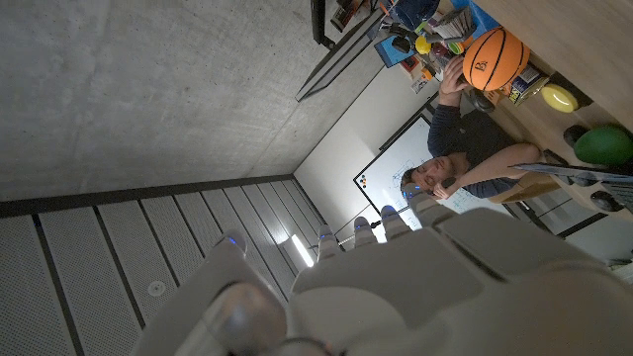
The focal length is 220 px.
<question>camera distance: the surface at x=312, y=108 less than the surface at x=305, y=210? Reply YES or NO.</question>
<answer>YES</answer>
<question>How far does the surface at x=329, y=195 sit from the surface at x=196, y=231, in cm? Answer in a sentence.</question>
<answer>The estimated distance from the surface at x=329, y=195 to the surface at x=196, y=231 is 145 cm.</answer>
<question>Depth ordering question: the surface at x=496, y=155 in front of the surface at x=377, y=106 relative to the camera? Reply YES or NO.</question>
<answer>YES</answer>
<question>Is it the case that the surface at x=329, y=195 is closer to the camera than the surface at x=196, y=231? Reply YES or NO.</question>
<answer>NO</answer>
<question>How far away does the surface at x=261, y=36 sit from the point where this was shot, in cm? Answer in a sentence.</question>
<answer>Seen from the camera, the surface at x=261, y=36 lies at a depth of 115 cm.</answer>
